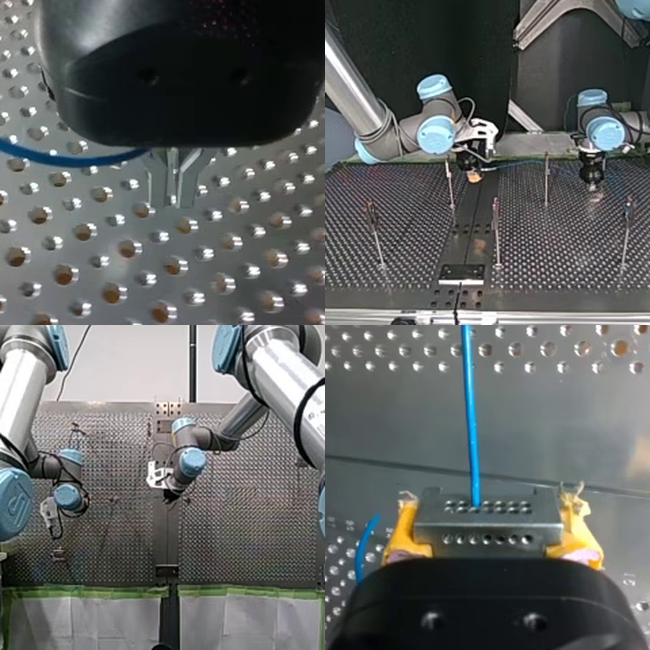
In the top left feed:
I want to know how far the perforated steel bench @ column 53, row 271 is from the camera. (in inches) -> It's 6.2 inches away.
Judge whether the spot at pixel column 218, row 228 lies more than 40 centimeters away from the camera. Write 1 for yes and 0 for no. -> 0
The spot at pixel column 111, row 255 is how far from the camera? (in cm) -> 16.7 centimeters or so.
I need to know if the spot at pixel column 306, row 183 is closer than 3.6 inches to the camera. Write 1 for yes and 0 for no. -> 0
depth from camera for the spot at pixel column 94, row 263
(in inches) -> Depth: 6.4 inches.
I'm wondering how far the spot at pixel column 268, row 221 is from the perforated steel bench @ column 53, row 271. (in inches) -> It's about 3.9 inches.
